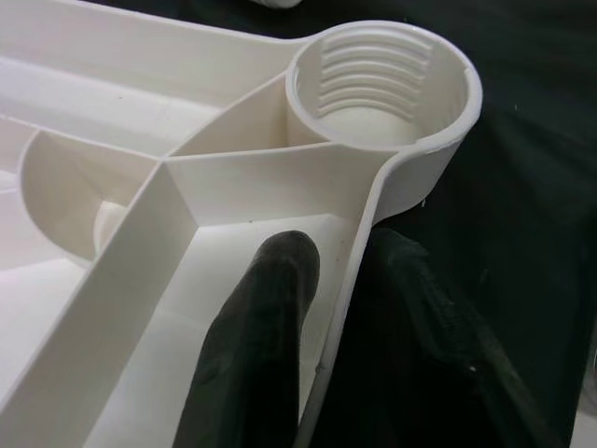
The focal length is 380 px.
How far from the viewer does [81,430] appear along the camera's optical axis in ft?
0.335

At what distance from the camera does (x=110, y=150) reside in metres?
0.121

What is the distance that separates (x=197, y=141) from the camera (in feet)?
0.414

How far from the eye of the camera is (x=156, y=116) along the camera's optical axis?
6.65 inches

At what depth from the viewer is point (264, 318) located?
62 millimetres

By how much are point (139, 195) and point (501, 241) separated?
0.372ft

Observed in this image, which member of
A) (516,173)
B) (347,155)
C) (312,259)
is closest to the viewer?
(312,259)

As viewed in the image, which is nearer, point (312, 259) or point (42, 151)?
point (312, 259)

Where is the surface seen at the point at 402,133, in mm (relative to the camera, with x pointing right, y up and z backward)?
(38, 34, -143)

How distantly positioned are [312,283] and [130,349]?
7.2 cm

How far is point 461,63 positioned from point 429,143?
3.6cm

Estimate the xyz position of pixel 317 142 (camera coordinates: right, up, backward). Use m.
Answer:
(0.004, 0.023, -0.111)

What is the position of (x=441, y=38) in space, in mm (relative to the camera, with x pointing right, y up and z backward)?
(48, 64, -131)

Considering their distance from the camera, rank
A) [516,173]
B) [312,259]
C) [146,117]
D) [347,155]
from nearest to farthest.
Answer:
[312,259] → [347,155] → [516,173] → [146,117]

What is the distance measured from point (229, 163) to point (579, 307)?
0.366 feet

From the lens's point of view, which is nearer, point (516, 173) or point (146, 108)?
point (516, 173)

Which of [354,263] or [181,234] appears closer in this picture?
[354,263]

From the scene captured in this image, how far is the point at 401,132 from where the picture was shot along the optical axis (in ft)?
0.469

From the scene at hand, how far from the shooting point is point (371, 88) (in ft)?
0.470

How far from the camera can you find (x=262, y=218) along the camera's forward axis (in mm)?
134

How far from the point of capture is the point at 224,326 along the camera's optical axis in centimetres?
6.5

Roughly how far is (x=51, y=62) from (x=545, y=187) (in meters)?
0.226

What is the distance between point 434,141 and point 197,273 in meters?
0.088
